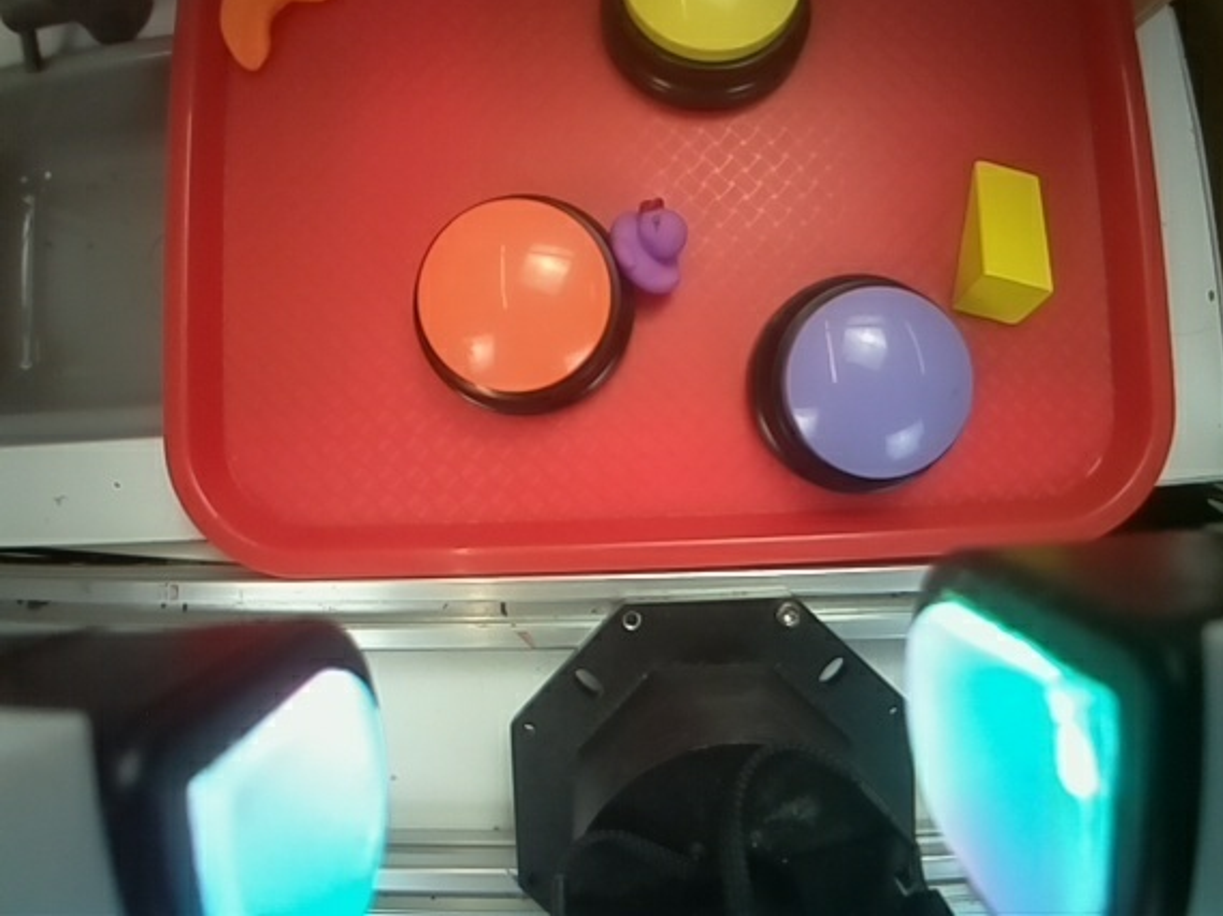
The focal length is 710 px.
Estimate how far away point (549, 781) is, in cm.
25.9
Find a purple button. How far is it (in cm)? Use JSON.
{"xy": [865, 379], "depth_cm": 25.8}
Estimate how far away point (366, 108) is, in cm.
29.0
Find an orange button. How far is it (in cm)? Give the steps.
Position in the image: (523, 304)
Edge pixels: (483, 202), (556, 409)
Span in the image = √((556 − 483)² + (409 − 202)²) = 219 px
Real span ≈ 8.1 cm
Distance from the camera = focal length × real span ÷ span in the image = 710 × 8.1 ÷ 219 = 26.3 cm
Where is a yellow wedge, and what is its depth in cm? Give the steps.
Position in the image: (1004, 241)
Edge pixels: (963, 238), (1046, 250)
Span in the image = √((1046 − 963)² + (250 − 238)²) = 84 px
Real span ≈ 3.3 cm
Distance from the camera = focal length × real span ÷ span in the image = 710 × 3.3 ÷ 84 = 27.9 cm
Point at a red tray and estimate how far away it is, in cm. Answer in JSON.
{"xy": [390, 487], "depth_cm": 28.3}
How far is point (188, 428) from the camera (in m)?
0.269
